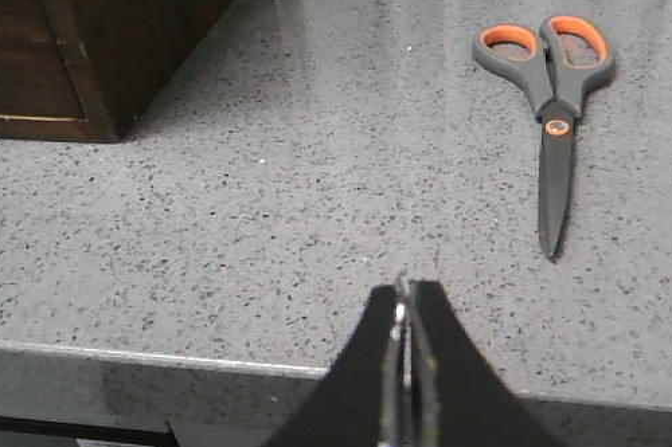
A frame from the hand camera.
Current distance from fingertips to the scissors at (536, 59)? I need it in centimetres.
About 27.5 centimetres.
